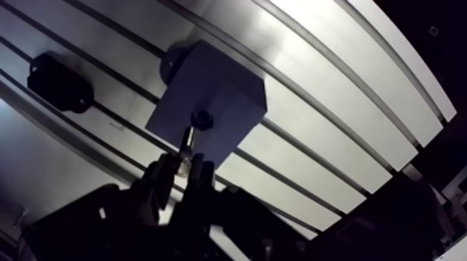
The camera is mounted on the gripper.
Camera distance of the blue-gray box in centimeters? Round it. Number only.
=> 19
